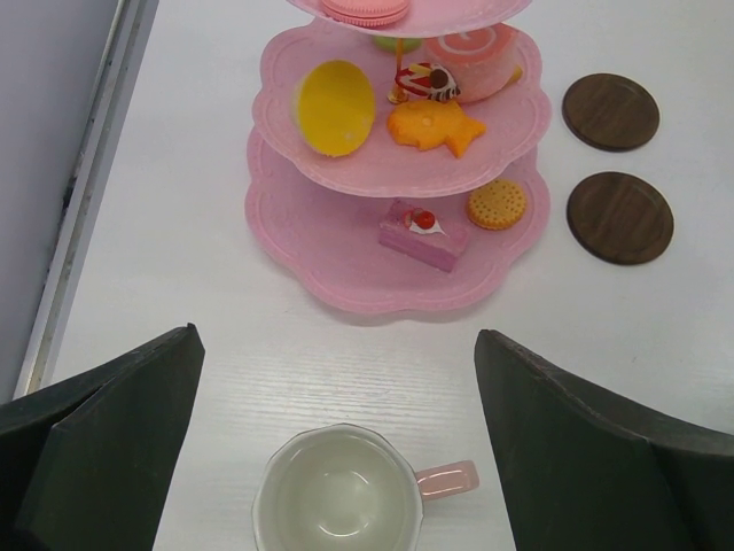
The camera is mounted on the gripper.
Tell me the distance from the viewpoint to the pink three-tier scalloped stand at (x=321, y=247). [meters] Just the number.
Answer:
0.416
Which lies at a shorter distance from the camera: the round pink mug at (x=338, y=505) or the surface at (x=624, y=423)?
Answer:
surface at (x=624, y=423)
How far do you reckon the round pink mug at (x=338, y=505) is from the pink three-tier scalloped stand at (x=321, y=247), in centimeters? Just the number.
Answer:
20.1
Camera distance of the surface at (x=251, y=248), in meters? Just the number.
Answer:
0.420
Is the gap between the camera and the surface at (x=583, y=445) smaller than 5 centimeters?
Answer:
no
